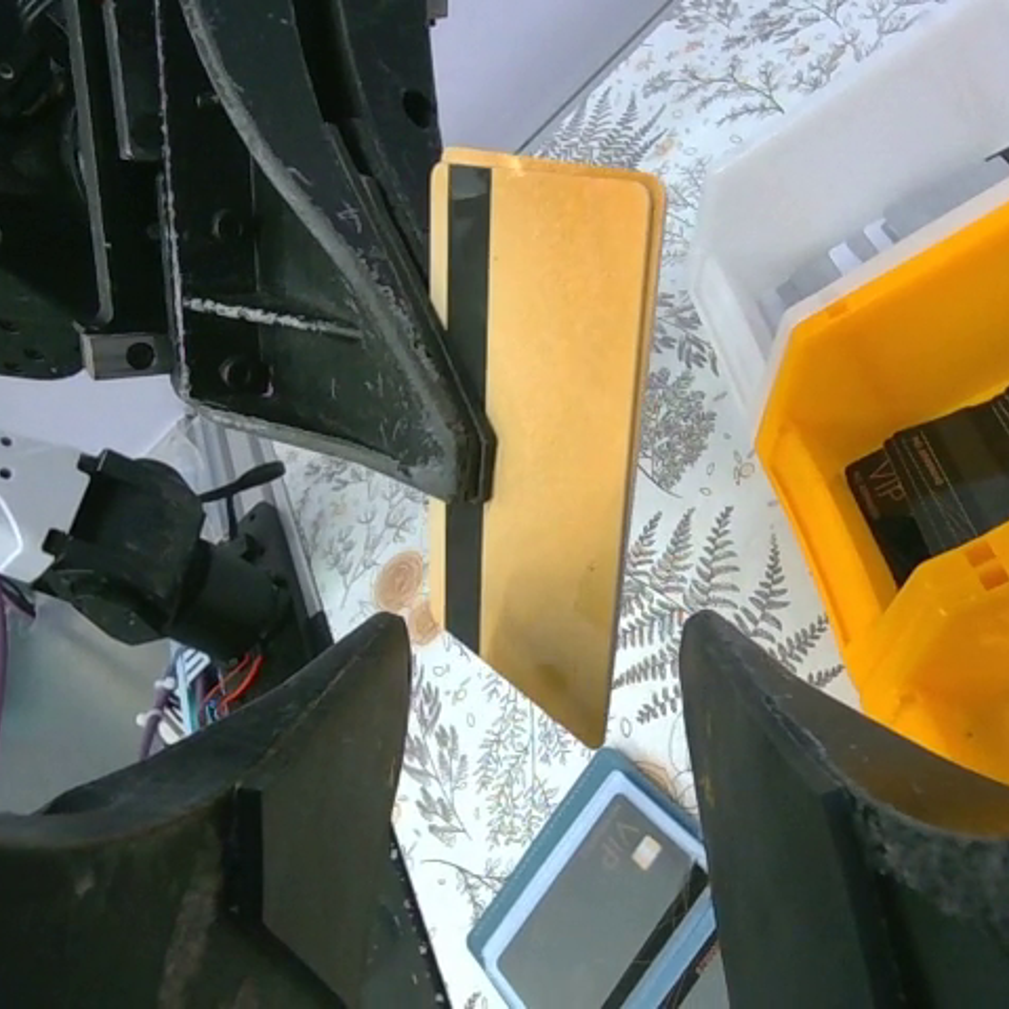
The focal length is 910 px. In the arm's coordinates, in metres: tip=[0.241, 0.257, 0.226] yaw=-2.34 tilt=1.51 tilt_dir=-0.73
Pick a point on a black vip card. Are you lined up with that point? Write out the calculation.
Black vip card: at (616, 902)
Going straight down, the gripper lands at: (927, 888)
Offset right in the picture ≈ -0.114 m
Offset up in the picture ≈ 0.010 m
Picture right, in the arm's axes = (cos(yaw), sin(yaw)) = (cos(-2.34), sin(-2.34)) = (-0.696, -0.718)
Picture up, in the arm's axes = (-sin(yaw), cos(yaw)) = (0.718, -0.696)
Move = offset right * picture right + offset up * picture up = -0.114 * (-0.696, -0.718) + 0.010 * (0.718, -0.696) = (0.087, 0.075) m
Goal = tip + move = (0.241, 0.257) + (0.087, 0.075) = (0.328, 0.332) m
Length of the move = sqrt(0.087^2 + 0.075^2) = 0.115 m
Lined up (within 0.02 m)? 0.115 >= 0.02, so no
